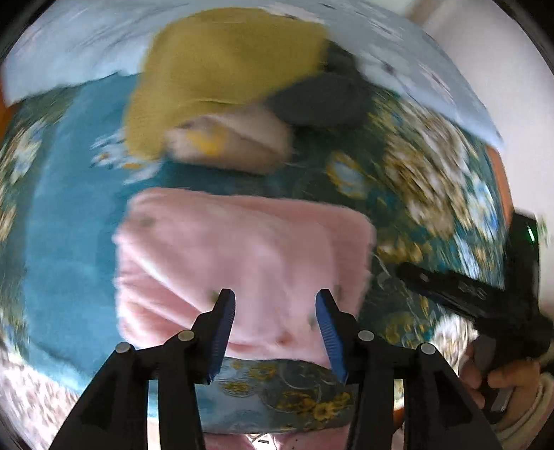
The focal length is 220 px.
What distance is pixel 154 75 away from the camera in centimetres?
25.8

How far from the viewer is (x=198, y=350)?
0.222ft

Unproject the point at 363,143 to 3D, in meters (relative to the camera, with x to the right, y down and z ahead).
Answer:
(0.167, -0.158, 0.383)

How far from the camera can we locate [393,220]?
1.191 feet

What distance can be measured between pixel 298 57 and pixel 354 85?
127 mm

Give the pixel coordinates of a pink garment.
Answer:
(239, 265)

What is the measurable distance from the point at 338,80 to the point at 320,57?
58 mm

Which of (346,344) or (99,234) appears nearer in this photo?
(346,344)

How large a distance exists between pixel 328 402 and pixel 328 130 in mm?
480

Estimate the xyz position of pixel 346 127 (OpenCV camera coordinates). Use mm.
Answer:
(135, -190, 384)

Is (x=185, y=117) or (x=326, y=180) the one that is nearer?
(x=185, y=117)

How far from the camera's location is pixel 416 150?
40.4 cm

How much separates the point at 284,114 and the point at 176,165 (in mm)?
187

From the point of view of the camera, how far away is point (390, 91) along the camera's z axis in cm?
42.0

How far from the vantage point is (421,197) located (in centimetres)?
38.3

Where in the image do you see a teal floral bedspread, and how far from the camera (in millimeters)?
(434, 194), 391 millimeters

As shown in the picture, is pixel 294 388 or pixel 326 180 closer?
pixel 294 388

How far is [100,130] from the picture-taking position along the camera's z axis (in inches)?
12.47

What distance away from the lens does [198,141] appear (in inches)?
10.44
